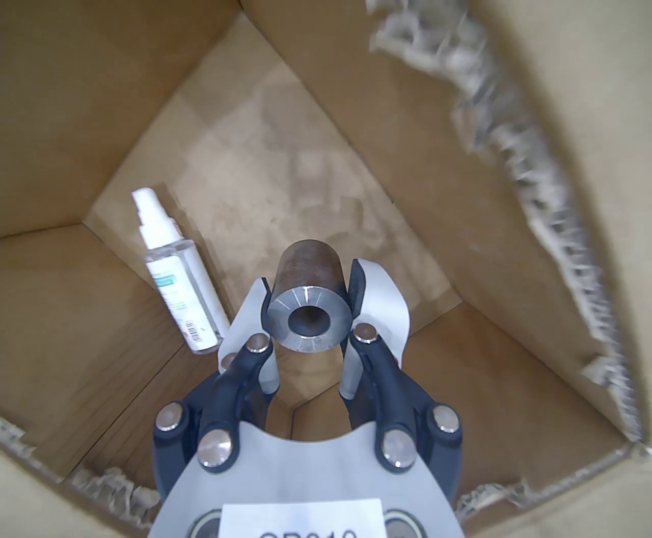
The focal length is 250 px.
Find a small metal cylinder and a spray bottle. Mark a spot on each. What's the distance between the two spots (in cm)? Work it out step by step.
Small metal cylinder: at (308, 313), depth ≈ 10.9 cm
Spray bottle: at (173, 260), depth ≈ 18.7 cm
Offset in the image plane ≈ 10.8 cm
Depth offset = 18.7 − 10.9 = 7.8 cm
Distance = √(offset in the image plane² + depth offset²) = √(10.8² + 7.8²) = 13.3 cm
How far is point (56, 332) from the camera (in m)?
0.151
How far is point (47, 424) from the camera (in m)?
0.121
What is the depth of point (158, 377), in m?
0.188
